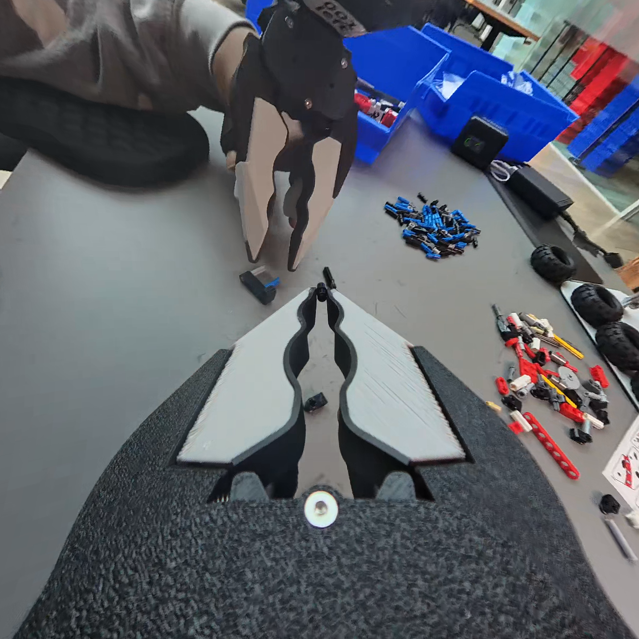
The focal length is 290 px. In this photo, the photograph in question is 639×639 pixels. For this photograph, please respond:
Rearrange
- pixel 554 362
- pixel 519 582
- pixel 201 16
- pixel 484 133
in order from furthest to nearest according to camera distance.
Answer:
pixel 484 133, pixel 554 362, pixel 201 16, pixel 519 582

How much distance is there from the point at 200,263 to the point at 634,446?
0.415m

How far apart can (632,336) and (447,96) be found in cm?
51.7

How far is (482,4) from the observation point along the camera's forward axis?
7.389ft

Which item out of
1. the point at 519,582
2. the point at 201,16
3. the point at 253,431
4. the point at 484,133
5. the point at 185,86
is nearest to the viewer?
the point at 519,582

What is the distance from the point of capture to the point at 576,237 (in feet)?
1.634

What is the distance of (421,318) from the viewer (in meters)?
0.270

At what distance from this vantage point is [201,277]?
8.63 inches

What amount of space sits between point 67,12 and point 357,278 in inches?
11.38

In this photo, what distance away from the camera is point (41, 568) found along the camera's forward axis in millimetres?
120

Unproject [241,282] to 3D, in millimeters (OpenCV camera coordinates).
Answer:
(-61, -28, 228)

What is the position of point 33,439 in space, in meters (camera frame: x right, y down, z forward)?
(-0.136, 0.057, 0.140)

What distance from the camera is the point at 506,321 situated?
0.307m

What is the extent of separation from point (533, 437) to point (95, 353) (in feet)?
1.048

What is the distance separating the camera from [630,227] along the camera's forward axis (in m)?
2.946

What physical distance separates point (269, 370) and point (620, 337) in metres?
0.405

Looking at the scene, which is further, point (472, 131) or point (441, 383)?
point (472, 131)

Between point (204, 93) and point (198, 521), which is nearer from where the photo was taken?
point (198, 521)

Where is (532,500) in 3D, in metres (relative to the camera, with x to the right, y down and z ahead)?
(0.041, 0.035, 0.056)

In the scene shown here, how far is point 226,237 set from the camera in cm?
24.7

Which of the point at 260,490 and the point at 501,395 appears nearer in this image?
the point at 260,490

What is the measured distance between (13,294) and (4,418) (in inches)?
2.92

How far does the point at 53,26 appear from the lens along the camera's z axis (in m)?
0.214
